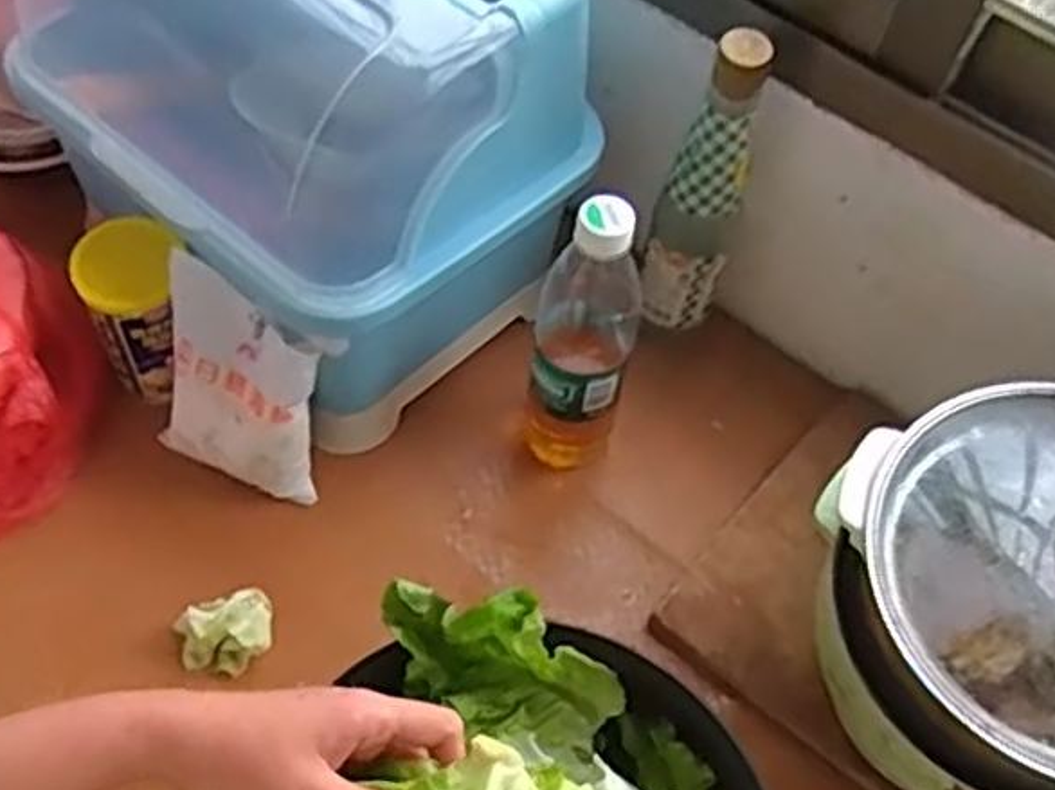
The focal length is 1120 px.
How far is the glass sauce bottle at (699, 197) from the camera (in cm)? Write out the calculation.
Endpoints: (743, 26), (663, 331)
Real size ≈ 21.7 cm
Size in pixels = √((743 − 663)² + (331 − 26)²) = 315 px
Distance from the camera = focal length × real size ÷ size in pixels = 1120 × 21.7 ÷ 315 = 77.2 cm
